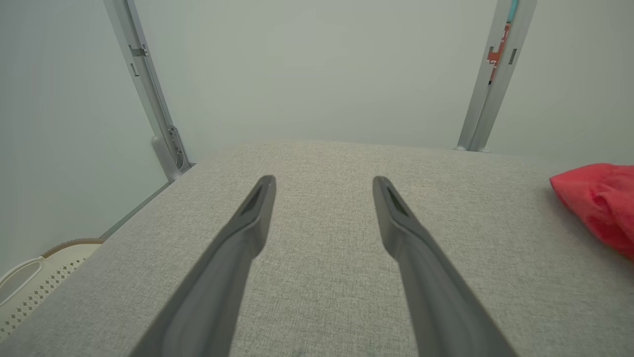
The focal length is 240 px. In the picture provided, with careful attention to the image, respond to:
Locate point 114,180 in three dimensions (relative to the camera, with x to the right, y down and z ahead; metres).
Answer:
(-0.565, 0.025, 0.650)

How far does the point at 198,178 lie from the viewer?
0.37 meters

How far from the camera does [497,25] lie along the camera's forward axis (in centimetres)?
52.8

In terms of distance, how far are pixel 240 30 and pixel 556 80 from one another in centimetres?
81.3

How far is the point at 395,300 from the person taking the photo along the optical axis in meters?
0.19

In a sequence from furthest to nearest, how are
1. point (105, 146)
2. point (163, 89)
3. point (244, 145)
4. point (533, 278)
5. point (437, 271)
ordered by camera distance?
1. point (163, 89)
2. point (105, 146)
3. point (244, 145)
4. point (533, 278)
5. point (437, 271)

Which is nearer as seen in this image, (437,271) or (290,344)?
(437,271)

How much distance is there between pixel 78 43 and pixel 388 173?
2.409 feet

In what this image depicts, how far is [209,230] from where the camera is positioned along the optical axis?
0.27 meters

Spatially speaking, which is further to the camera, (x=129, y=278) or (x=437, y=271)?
(x=129, y=278)

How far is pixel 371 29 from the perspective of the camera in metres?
0.59

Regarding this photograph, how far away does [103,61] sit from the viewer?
577 mm

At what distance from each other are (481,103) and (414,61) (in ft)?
0.69

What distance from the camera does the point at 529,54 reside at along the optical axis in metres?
0.54

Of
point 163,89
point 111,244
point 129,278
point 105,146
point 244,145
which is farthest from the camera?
point 163,89

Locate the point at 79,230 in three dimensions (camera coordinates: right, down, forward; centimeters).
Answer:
(-59.8, 14.7, 57.8)

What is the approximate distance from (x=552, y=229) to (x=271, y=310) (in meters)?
0.29

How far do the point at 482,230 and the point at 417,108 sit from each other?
494 millimetres

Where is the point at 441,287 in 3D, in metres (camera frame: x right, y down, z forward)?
(0.032, 0.030, 0.062)

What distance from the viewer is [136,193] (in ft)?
2.38

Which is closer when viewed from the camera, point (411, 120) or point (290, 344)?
point (290, 344)

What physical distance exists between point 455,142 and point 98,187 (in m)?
0.98

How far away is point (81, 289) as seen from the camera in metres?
0.22
